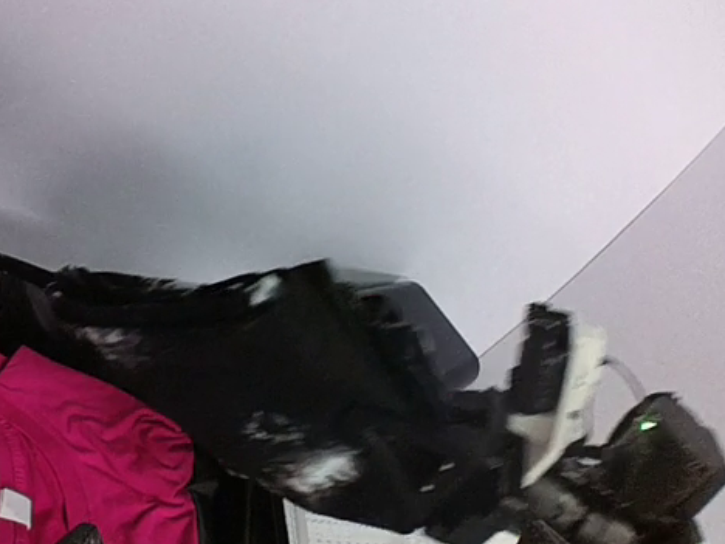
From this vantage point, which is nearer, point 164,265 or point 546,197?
point 164,265

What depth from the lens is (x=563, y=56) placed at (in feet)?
2.023

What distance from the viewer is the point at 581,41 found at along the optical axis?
606 millimetres

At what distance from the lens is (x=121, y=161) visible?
1.762ft

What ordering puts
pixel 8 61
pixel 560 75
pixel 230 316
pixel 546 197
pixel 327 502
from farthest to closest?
pixel 546 197, pixel 560 75, pixel 8 61, pixel 327 502, pixel 230 316

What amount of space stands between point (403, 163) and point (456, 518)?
0.491 m

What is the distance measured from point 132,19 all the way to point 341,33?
211mm

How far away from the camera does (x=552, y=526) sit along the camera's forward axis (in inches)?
10.54

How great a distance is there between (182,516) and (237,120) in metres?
0.405

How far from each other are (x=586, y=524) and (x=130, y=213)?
1.852 ft

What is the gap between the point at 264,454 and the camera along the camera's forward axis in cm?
30.2

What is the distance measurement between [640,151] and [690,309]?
0.949ft

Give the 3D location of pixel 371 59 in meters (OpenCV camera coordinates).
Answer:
(0.012, -0.230, 0.546)

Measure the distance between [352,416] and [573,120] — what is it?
604 mm

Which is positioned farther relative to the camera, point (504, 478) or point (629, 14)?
point (629, 14)

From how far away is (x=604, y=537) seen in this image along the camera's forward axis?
0.882 feet

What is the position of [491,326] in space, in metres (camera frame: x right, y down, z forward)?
(0.265, 0.109, 1.060)

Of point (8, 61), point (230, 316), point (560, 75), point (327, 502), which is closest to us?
point (230, 316)

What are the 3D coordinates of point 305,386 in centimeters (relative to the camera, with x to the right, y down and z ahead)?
(-2.9, 6.0, 27.2)

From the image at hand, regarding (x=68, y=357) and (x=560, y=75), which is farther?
(x=560, y=75)

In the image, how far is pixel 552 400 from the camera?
0.247m

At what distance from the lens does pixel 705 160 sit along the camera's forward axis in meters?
0.857

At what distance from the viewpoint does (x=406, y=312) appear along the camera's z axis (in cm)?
74.0
